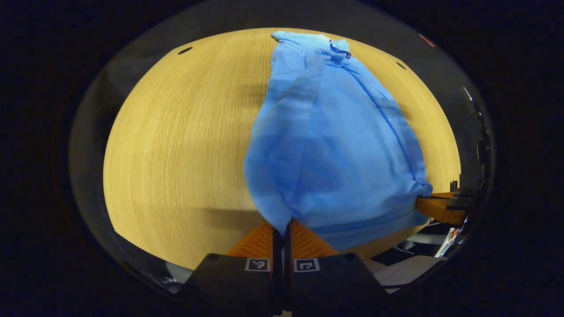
**Question:** Give me the depth of the wooden worktop located at [176, 154].
**Answer:** ~5.8 in

**Question:** Give me the depth of point [231, 176].
**Answer:** ~5.8 in

**Question:** Give me the depth of point [233, 173].
**Answer:** ~5.9 in

**Question:** Give me the depth of point [257, 256].
**Answer:** ~3.0 in

**Question:** Give me the depth of point [285, 98].
**Answer:** ~6.4 in

**Question:** Give me the depth of point [196, 93].
**Answer:** ~6.8 in

**Question:** Tell me if point [181, 180] is nearer to the camera than 12 in.
**Answer:** Yes

